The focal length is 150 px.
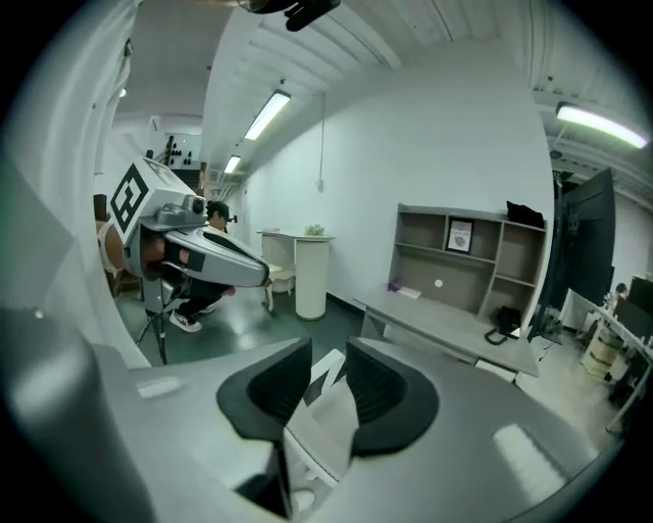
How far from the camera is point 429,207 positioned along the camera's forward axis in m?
0.891

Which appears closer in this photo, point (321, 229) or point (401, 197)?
point (401, 197)

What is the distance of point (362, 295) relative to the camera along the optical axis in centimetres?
95.4

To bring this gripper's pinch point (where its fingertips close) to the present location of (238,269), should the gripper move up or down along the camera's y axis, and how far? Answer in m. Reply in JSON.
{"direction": "up", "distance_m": 0.046}

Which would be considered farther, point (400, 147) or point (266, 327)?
point (266, 327)

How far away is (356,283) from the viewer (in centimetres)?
144.6

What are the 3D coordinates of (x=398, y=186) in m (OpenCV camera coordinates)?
(0.544, -0.562, 1.027)

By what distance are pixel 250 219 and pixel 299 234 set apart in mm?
3129

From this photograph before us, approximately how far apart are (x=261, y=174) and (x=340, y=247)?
2716 mm

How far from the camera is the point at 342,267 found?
5.101 feet

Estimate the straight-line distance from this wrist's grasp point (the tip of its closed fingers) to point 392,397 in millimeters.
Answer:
64

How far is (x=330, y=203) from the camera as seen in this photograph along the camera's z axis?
1.578 m

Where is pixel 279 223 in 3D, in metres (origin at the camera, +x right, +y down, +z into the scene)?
(-0.791, -0.648, 2.509)

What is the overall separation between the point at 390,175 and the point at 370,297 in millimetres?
931

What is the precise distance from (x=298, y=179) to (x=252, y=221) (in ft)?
7.247

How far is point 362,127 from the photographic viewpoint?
1139mm

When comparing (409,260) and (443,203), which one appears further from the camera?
(409,260)

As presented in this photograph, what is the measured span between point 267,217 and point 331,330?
2.451 m

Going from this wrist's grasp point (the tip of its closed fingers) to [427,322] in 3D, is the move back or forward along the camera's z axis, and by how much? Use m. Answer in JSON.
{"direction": "forward", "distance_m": 0.568}

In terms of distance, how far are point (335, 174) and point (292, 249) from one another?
0.953m

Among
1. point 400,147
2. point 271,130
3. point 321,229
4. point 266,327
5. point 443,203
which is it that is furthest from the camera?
point 271,130

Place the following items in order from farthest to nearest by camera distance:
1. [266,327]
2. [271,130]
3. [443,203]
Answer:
[271,130] > [266,327] > [443,203]

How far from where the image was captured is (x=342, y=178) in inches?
55.39

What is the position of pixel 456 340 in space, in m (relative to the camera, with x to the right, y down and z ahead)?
(0.579, 0.351, 0.517)

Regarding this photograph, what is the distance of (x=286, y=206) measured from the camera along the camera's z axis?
227.3cm

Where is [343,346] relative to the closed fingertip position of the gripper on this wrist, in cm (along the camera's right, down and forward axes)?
(14.2, 60.3, 98.7)

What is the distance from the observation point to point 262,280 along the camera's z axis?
5.60 inches
